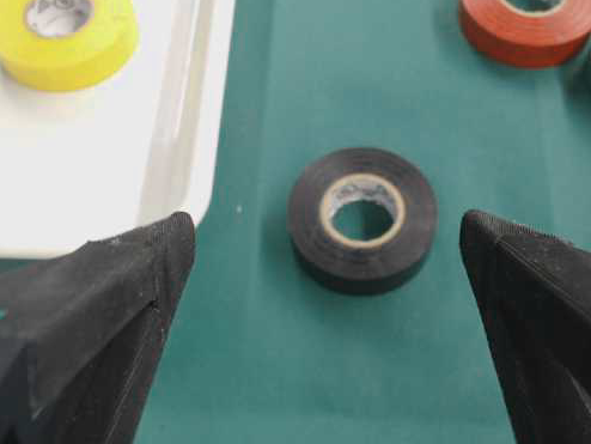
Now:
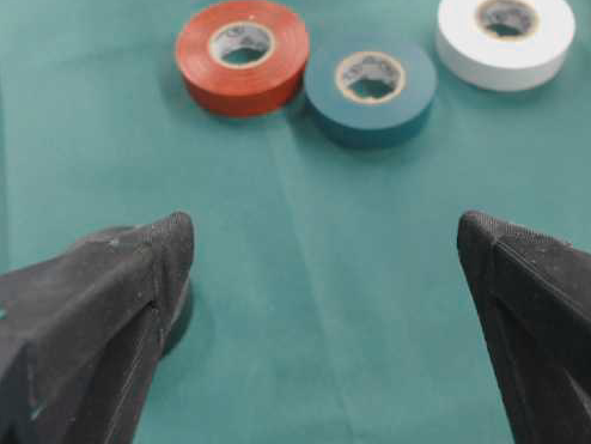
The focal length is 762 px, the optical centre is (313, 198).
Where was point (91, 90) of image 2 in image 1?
[364, 3]
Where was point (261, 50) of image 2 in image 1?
[546, 1]
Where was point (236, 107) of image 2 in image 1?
[511, 55]
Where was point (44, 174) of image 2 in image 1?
[306, 76]
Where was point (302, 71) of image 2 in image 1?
[590, 33]
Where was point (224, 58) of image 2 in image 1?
[508, 0]
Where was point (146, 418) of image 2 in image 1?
[364, 342]
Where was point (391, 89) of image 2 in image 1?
out of view
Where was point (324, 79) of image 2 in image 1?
out of view
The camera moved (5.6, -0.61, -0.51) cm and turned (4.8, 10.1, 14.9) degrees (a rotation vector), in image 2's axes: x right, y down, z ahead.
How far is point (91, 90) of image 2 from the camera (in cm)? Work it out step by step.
In image 1: (364, 3)
Lens distortion: small
Corrected for the turn = (364, 3) rotated by (-4.8, -10.1, -14.9) degrees = (188, 79)
Disparity in x = 188 - 91 = 97 px
Pixels from centre = 188 - 313 = -125 px
Depth = (focal length · move right - pixels from centre · move ahead) / disparity = (762 · 5.6 - (-125) · (-0.51)) / 97 = (4267.2 - 63.75) / 97 = 4203.45 / 97 = 43.3 cm
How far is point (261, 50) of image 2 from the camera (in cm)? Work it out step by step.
In image 1: (546, 1)
Lens distortion: small
Corrected for the turn = (546, 1) rotated by (-4.8, -10.1, -14.9) degrees = (357, 39)
Disparity in x = 357 - 261 = 96 px
Pixels from centre = 357 - 313 = 44 px
Depth = (focal length · move right - pixels from centre · move ahead) / disparity = (762 · 5.6 - 44 · (-0.51)) / 96 = (4267.2 - (-22.44)) / 96 = 4289.64 / 96 = 44.7 cm
